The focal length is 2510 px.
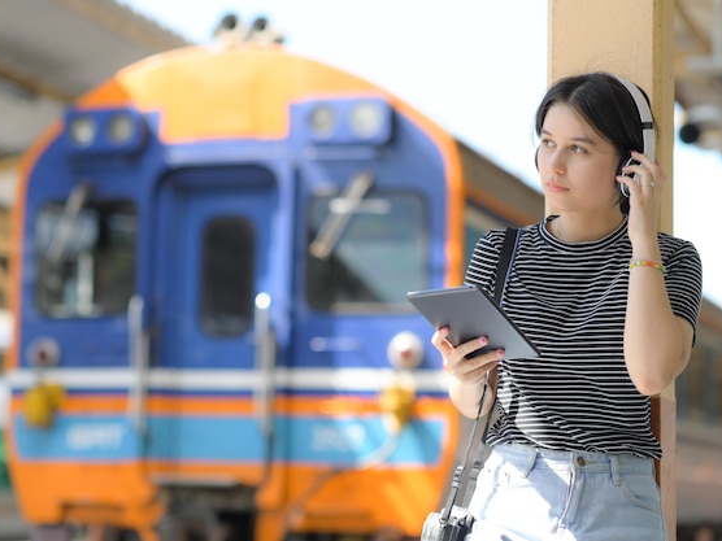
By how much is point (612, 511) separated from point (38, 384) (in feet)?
30.2

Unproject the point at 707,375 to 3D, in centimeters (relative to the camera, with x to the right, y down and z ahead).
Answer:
(255, 78, 1852)

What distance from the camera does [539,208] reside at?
14474 millimetres

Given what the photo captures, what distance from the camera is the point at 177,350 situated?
39.9 ft

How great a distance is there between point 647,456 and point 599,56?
1.32 metres

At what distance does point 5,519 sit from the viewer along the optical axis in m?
28.6

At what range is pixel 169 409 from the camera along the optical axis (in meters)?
12.0

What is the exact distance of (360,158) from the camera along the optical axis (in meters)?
11.9

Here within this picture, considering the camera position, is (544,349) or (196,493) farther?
(196,493)

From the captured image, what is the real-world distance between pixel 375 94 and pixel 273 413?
1.58 metres

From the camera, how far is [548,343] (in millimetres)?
3568

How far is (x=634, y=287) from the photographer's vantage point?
11.1ft

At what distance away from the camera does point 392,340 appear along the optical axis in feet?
38.0

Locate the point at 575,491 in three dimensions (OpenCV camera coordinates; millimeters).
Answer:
(293, 301, 3427)

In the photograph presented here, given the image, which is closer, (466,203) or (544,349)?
(544,349)

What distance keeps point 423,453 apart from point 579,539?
26.0 ft

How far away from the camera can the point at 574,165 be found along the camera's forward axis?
3613 millimetres

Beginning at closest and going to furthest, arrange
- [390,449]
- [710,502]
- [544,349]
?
[544,349]
[390,449]
[710,502]

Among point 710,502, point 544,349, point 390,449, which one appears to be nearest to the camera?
point 544,349

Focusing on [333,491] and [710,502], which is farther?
[710,502]

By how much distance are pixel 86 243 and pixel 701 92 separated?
9.96 metres

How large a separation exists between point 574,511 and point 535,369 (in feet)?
0.81

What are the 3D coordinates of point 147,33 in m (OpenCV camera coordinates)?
(-1.59, -1.77, 18.69)
